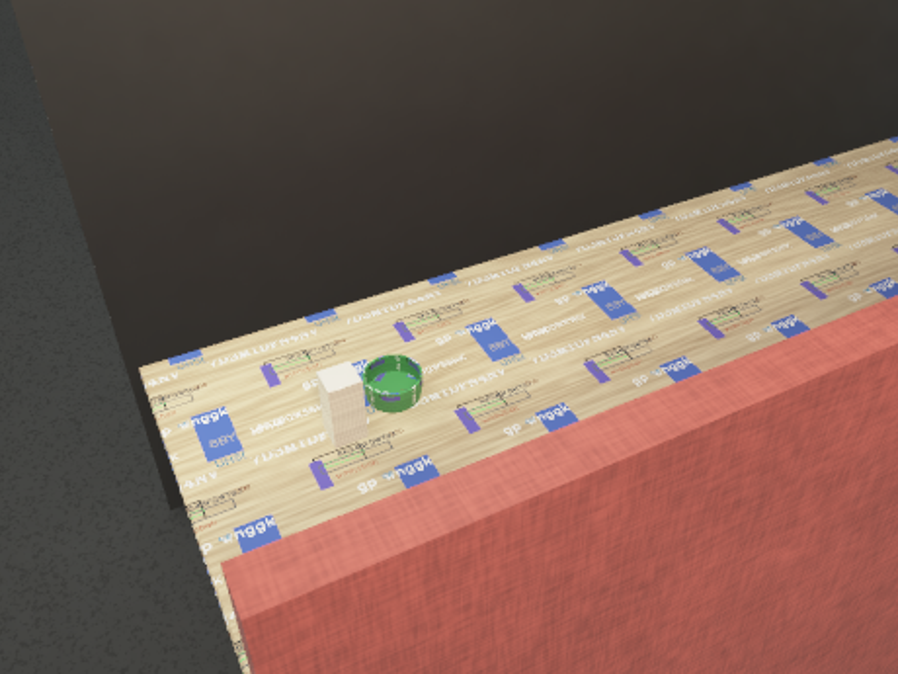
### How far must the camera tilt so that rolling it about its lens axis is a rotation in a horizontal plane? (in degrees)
50°

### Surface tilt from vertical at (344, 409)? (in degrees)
0°

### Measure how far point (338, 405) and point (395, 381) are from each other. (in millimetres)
113 millimeters

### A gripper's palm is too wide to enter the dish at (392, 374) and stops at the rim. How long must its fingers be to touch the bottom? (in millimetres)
22 millimeters

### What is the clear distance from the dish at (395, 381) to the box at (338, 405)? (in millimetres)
19 millimeters

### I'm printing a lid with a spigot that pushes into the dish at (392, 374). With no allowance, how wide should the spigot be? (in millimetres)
60 millimeters

